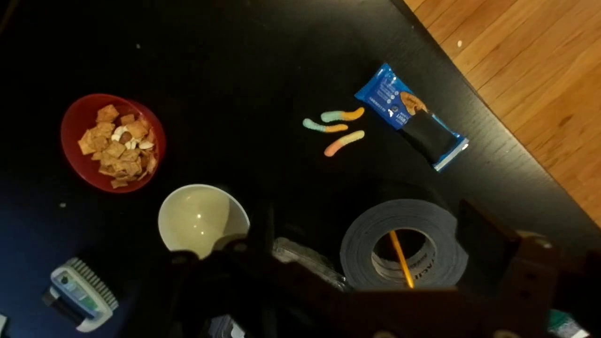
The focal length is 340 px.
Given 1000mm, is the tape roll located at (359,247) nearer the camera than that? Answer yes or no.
yes
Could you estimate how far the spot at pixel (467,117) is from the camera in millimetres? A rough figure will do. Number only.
410
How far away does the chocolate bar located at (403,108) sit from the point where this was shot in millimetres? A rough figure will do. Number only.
400
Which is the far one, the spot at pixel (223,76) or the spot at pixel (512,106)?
spot at pixel (512,106)
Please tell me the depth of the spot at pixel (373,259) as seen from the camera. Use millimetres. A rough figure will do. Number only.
445
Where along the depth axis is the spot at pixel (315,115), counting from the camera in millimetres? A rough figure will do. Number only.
424
